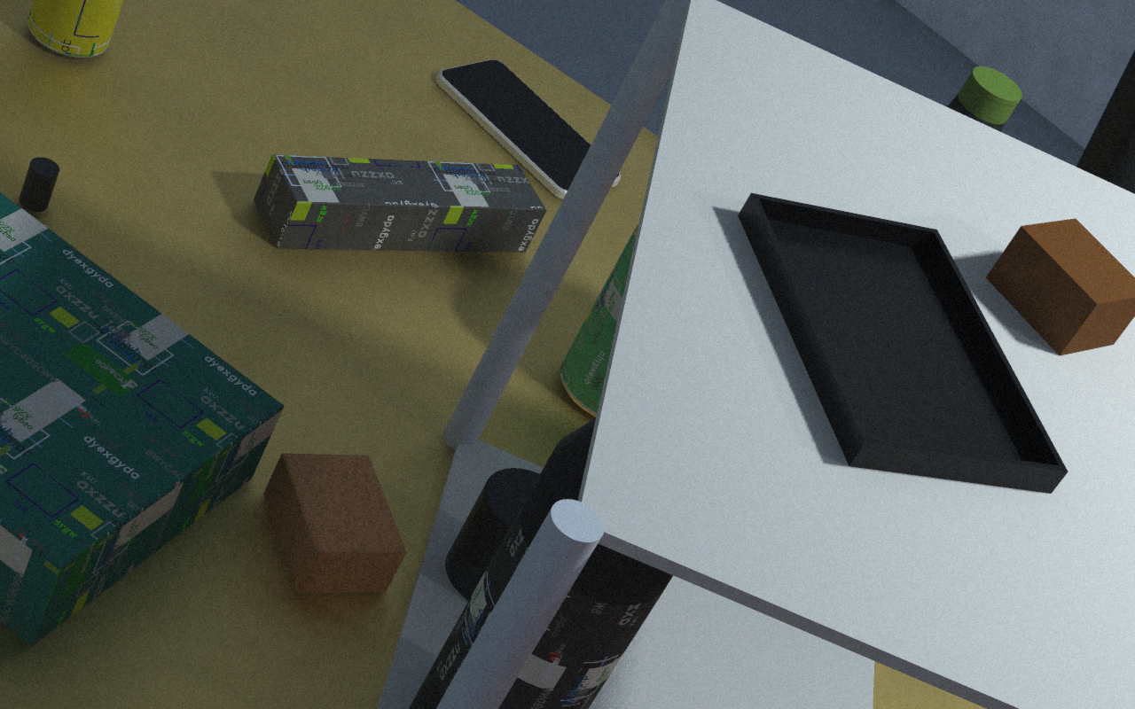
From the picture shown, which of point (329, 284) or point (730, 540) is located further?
point (329, 284)

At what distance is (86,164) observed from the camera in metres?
1.288

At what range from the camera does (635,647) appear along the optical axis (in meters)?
1.160

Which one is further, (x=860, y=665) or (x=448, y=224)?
(x=448, y=224)

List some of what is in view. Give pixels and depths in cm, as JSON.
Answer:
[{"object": "phone", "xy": [519, 121], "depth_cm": 150.8}, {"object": "cylinder", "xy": [39, 184], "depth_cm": 122.4}]

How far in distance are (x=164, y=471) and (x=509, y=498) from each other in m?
0.184

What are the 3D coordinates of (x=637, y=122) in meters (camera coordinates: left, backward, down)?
(-0.036, -1.090, -0.119)

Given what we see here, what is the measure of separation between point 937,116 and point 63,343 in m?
0.454

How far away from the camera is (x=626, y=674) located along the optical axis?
1.142 meters

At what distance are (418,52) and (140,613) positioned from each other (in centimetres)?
61.1

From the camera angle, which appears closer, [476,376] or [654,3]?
[476,376]

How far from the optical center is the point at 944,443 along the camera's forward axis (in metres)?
0.839

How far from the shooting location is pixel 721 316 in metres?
0.847

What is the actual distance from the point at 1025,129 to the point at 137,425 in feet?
10.470

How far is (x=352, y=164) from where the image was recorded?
1.332 m

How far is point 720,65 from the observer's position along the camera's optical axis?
1004 millimetres

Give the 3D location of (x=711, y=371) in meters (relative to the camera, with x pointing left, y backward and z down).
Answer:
(-0.055, -0.816, 0.007)

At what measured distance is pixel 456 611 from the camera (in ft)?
3.691
